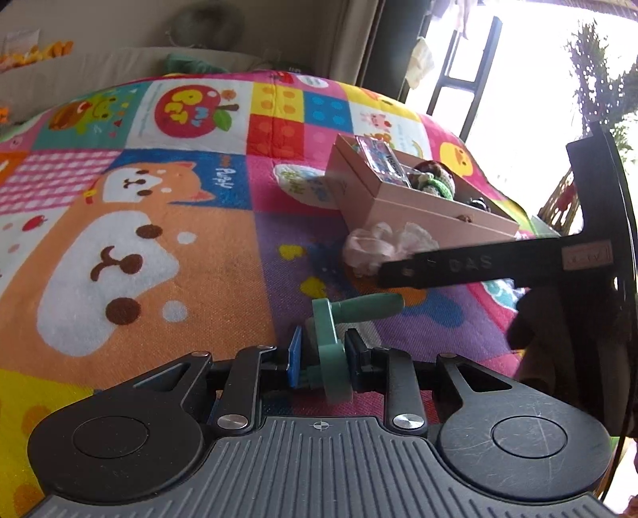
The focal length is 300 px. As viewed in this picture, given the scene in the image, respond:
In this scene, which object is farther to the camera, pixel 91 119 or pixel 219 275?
pixel 91 119

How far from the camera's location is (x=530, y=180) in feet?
6.321

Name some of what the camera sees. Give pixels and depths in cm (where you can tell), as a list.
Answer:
- sofa (120, 64): 77.7 cm
- colourful play mat (160, 239): 20.9 cm
- potted plant (598, 80)
- box (419, 207): 26.2 cm

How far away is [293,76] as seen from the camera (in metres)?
0.551

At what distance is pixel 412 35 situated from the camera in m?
0.931

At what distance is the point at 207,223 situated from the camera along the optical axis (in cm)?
24.6

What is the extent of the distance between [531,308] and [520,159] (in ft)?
8.473

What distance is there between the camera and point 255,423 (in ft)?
0.199

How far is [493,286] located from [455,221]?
0.092 meters

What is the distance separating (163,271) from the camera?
0.603ft

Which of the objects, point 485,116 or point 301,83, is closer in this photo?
point 301,83

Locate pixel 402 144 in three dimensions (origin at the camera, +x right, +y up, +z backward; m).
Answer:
(0.174, 0.250, -0.576)

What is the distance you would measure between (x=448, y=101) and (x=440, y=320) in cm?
330.1

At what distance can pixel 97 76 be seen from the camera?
0.759 metres

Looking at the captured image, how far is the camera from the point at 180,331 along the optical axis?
5.92 inches

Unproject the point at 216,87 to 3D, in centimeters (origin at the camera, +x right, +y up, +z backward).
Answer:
(-18.8, 31.8, -44.8)

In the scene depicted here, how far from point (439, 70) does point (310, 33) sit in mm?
2415

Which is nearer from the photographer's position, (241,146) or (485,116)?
(241,146)
